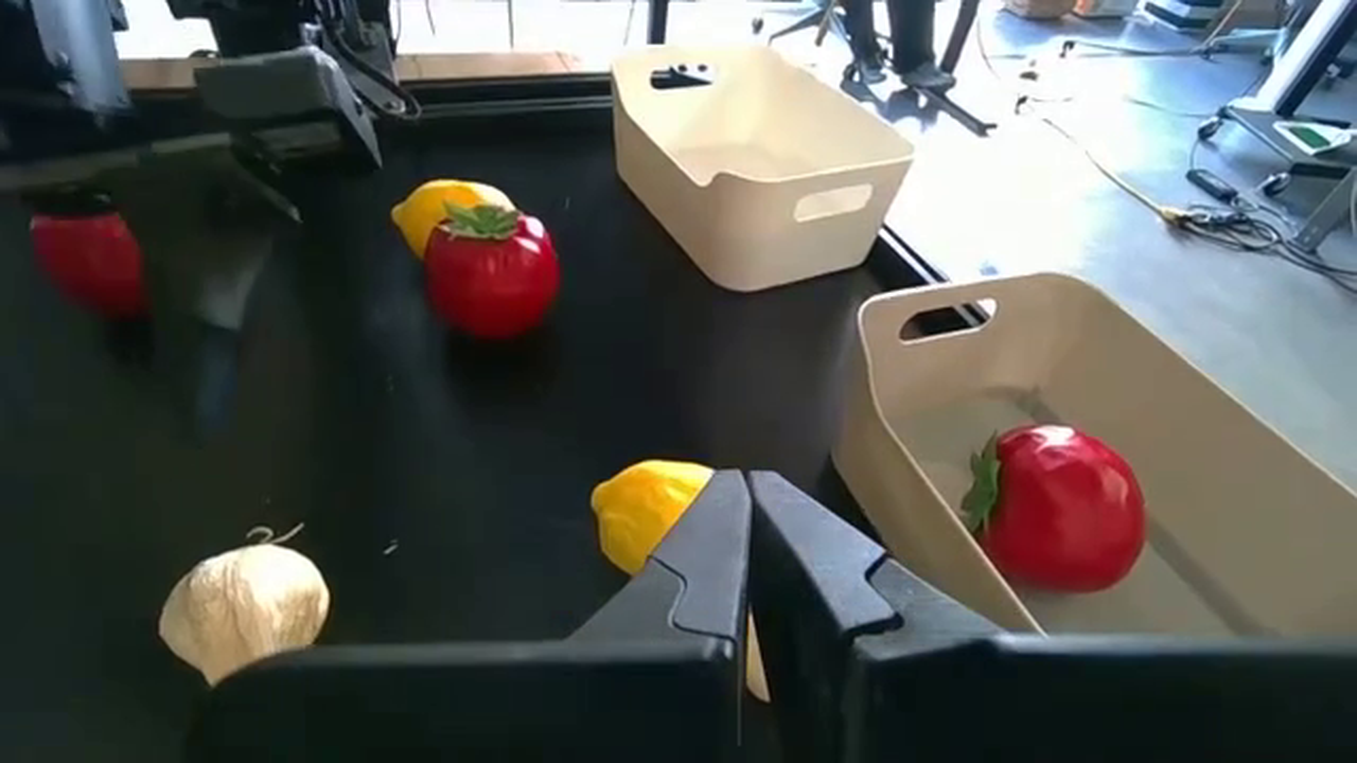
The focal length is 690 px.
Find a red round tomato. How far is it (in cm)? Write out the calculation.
Location: (1061, 505)
Opposite edges: (1053, 427), (1053, 592)
Apparent size = 592 − 427 = 165 px
Actual size ≈ 6.5 cm
Depth = focal length × actual size ÷ apparent size = 690 × 6.5 ÷ 165 = 27.2 cm
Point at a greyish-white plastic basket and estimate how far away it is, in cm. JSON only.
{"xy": [1186, 424], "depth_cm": 30.0}
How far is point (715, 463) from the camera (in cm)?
32.8
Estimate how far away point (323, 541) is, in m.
0.27
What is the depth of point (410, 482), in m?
0.30
